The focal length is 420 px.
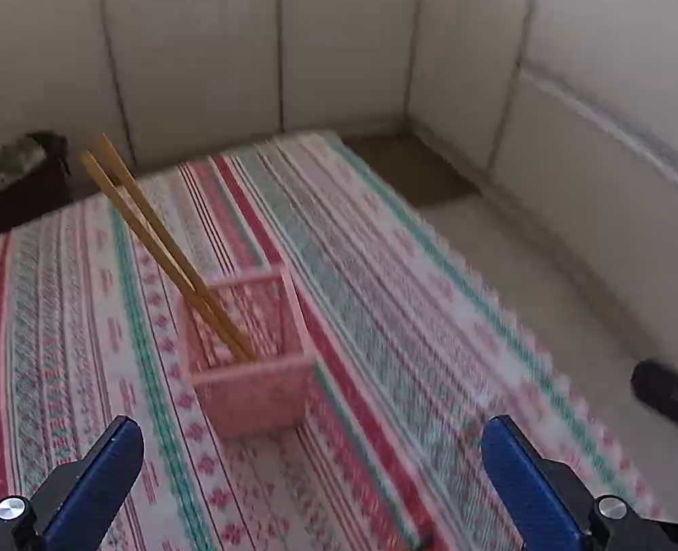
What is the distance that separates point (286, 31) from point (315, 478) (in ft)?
3.228

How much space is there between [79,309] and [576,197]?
35.46 inches

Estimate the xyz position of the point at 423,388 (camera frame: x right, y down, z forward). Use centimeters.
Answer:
(7.2, 9.4, 34.0)

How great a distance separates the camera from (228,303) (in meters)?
0.280

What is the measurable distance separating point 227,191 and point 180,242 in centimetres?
10.4

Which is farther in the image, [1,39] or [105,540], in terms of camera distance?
[1,39]

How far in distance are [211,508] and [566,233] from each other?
0.885 metres

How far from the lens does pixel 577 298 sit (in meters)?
0.871

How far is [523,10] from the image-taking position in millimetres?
712

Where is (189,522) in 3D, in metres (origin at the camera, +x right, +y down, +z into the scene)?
(-0.105, 0.175, 0.247)

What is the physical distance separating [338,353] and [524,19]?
0.830m

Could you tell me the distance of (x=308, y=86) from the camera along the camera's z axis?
41.31 inches

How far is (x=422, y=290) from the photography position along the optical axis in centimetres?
41.9

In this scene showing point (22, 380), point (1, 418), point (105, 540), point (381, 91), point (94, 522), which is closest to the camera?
point (94, 522)

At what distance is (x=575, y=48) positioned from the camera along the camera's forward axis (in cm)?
64.6

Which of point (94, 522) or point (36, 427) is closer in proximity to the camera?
point (94, 522)

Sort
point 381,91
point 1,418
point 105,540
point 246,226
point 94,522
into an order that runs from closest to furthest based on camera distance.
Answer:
1. point 94,522
2. point 105,540
3. point 1,418
4. point 246,226
5. point 381,91

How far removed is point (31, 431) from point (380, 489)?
0.296 meters

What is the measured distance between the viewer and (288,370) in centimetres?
23.7

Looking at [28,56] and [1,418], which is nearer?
[1,418]

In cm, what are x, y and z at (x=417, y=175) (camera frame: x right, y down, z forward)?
(22.3, -28.4, 115.2)

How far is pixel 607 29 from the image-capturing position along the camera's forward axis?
0.559 m

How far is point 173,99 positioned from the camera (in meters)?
0.893
